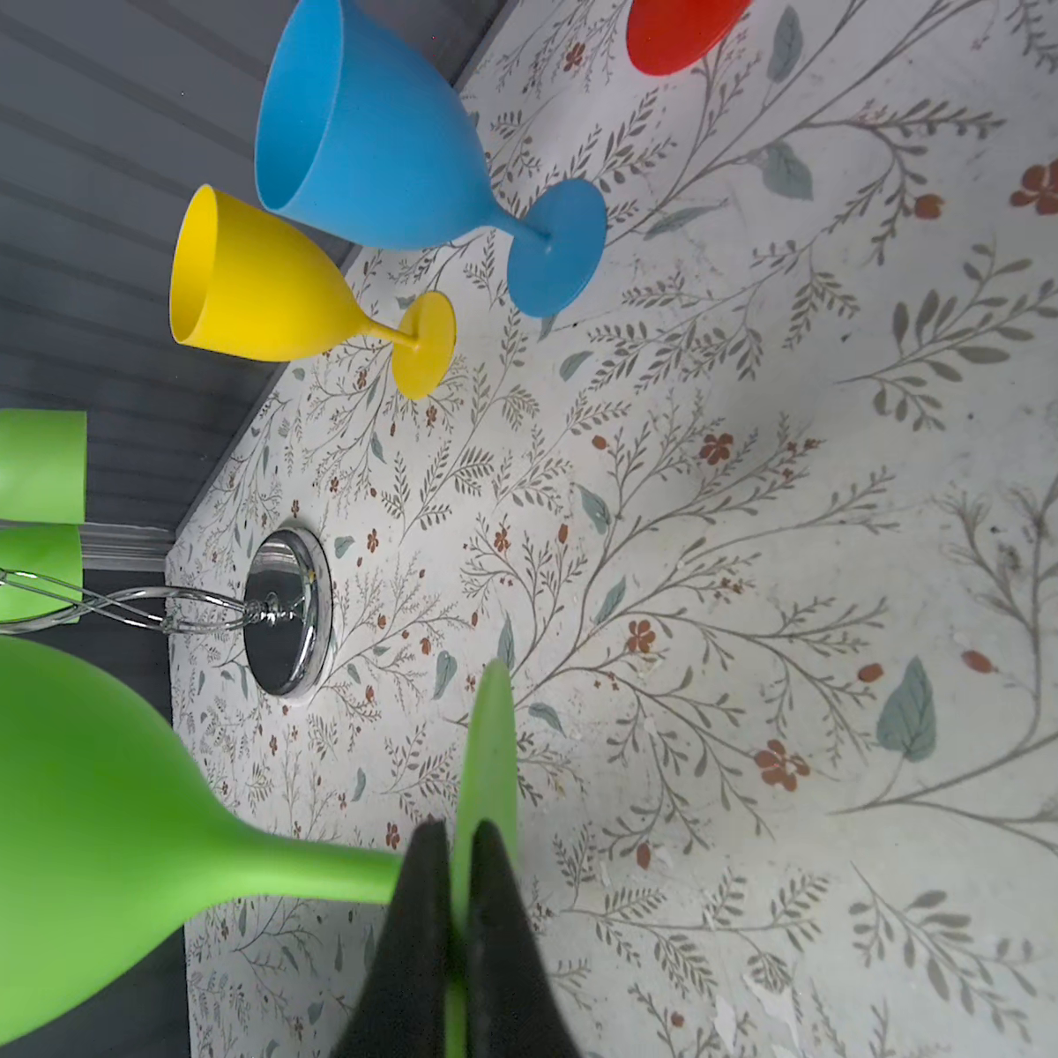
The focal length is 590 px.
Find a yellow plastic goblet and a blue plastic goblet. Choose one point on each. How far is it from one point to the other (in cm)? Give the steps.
Yellow plastic goblet: pixel (263, 299), depth: about 32.9 cm
Blue plastic goblet: pixel (368, 152), depth: about 23.4 cm
Gap in the image plane: about 7.6 cm
Depth gap = 32.9 - 23.4 = 9.5 cm
Straight-line distance = sqrt(gap in the image plane^2 + depth gap^2) = sqrt(7.6^2 + 9.5^2) = 12.2 cm
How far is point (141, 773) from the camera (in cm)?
11.0
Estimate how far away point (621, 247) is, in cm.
31.8
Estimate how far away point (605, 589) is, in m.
0.307
